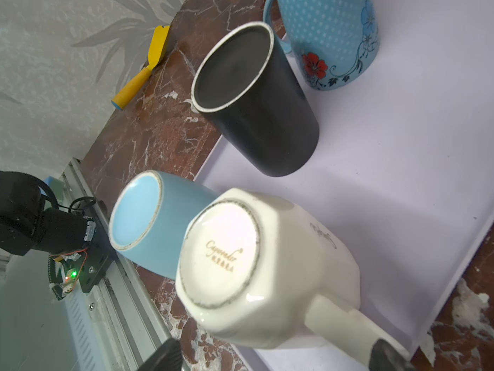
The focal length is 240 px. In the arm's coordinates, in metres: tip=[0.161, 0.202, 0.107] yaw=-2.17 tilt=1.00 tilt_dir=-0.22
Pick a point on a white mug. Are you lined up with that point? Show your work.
White mug: at (267, 286)
Going straight down, the gripper lands at: (279, 348)
Offset right in the picture ~ 0.005 m (as if seen from straight overhead; perspective puts the point's pixel left of the landing spot)
Offset up in the picture ~ 0.021 m
Picture right, in the arm's axes = (cos(yaw), sin(yaw)) = (cos(-2.17), sin(-2.17)) = (-0.564, -0.826)
Picture up, in the arm's axes = (-sin(yaw), cos(yaw)) = (0.826, -0.564)
Move = offset right * picture right + offset up * picture up = 0.005 * (-0.564, -0.826) + 0.021 * (0.826, -0.564) = (0.015, -0.016) m
New position = tip + move = (0.161, 0.202) + (0.015, -0.016) = (0.176, 0.186) m
Distance to move = sqrt(0.015**2 + (-0.016)**2) = 0.022 m
Lined up (within 0.02 m)? 0.022 >= 0.02, so no
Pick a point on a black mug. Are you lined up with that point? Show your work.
Black mug: at (246, 91)
Going straight down, the gripper lands at: (279, 348)
Offset right in the picture ~ -0.017 m
Offset up in the picture ~ 0.145 m
Picture right, in the arm's axes = (cos(yaw), sin(yaw)) = (cos(-2.17), sin(-2.17)) = (-0.564, -0.826)
Picture up, in the arm's axes = (-sin(yaw), cos(yaw)) = (0.826, -0.564)
Move = offset right * picture right + offset up * picture up = -0.017 * (-0.564, -0.826) + 0.145 * (0.826, -0.564) = (0.129, -0.068) m
New position = tip + move = (0.161, 0.202) + (0.129, -0.068) = (0.290, 0.134) m
Distance to move = sqrt(0.129**2 + (-0.068)**2) = 0.146 m
Lined up (within 0.02 m)? 0.146 >= 0.02, so no
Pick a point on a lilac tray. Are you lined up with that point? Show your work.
Lilac tray: at (434, 130)
Going straight down, the gripper lands at: (279, 348)
Offset right in the picture ~ 0.095 m
Offset up in the picture ~ 0.139 m
Picture right, in the arm's axes = (cos(yaw), sin(yaw)) = (cos(-2.17), sin(-2.17)) = (-0.564, -0.826)
Picture up, in the arm's axes = (-sin(yaw), cos(yaw)) = (0.826, -0.564)
Move = offset right * picture right + offset up * picture up = 0.095 * (-0.564, -0.826) + 0.139 * (0.826, -0.564) = (0.061, -0.157) m
New position = tip + move = (0.161, 0.202) + (0.061, -0.157) = (0.222, 0.045) m
Distance to move = sqrt(0.061**2 + (-0.157)**2) = 0.168 m
Lined up (within 0.02 m)? 0.168 >= 0.02, so no
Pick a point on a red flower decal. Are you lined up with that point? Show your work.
Red flower decal: at (314, 65)
Going straight down, the gripper lands at: (279, 348)
Offset right in the picture ~ 0.015 m
Offset up in the picture ~ 0.226 m
Picture right, in the arm's axes = (cos(yaw), sin(yaw)) = (cos(-2.17), sin(-2.17)) = (-0.564, -0.826)
Picture up, in the arm's axes = (-sin(yaw), cos(yaw)) = (0.826, -0.564)
Move = offset right * picture right + offset up * picture up = 0.015 * (-0.564, -0.826) + 0.226 * (0.826, -0.564) = (0.178, -0.140) m
New position = tip + move = (0.161, 0.202) + (0.178, -0.140) = (0.339, 0.062) m
Distance to move = sqrt(0.178**2 + (-0.140)**2) = 0.226 m
Lined up (within 0.02 m)? 0.226 >= 0.02, so no
